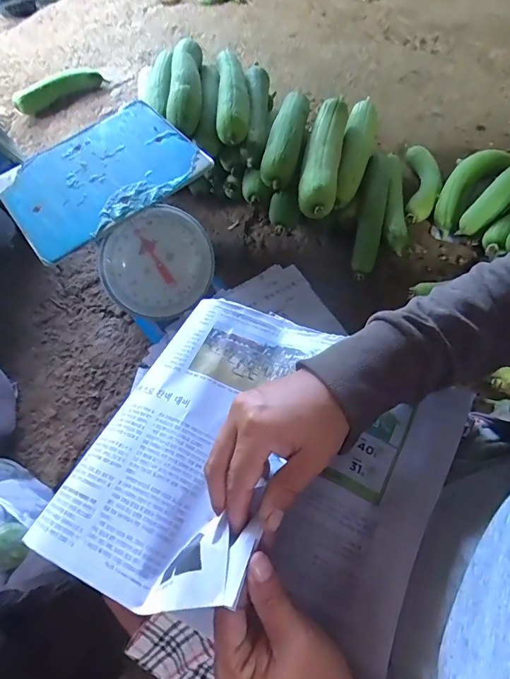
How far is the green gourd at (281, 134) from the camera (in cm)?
79.8
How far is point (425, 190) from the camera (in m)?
0.860
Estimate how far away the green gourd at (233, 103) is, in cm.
82.3
